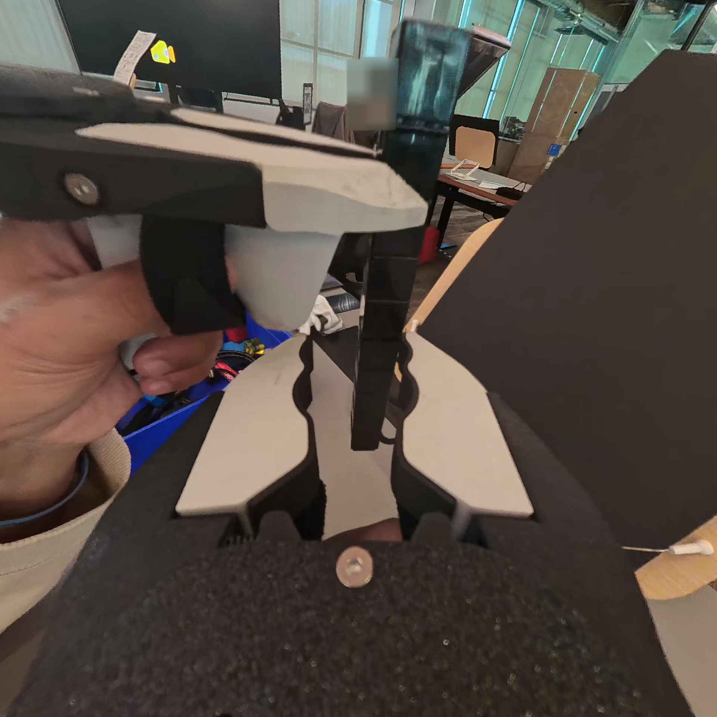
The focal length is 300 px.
| depth of the point at <127, 56> | 158.2 centimeters |
| depth of the point at <604, 414> | 26.1 centimeters |
| the point at <550, 16> camera depth | 485.9 centimeters |
| measured depth of the point at <82, 173> | 6.2 centimeters |
| the point at <470, 258> depth estimate | 36.1 centimeters |
| range to the point at <144, 378> | 13.4 centimeters |
| the point at <324, 104> z distance from camera | 239.1 centimeters |
